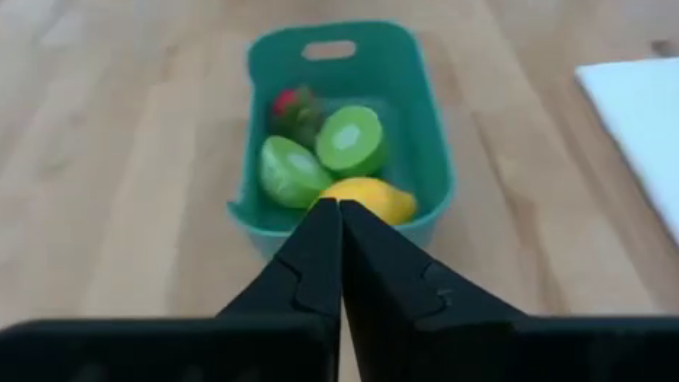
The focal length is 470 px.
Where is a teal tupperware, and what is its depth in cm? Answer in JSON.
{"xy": [375, 79], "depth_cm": 30.7}
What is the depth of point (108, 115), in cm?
35.6
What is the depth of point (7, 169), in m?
0.330
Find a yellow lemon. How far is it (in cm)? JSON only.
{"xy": [388, 202], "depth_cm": 21.7}
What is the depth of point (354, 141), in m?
0.261
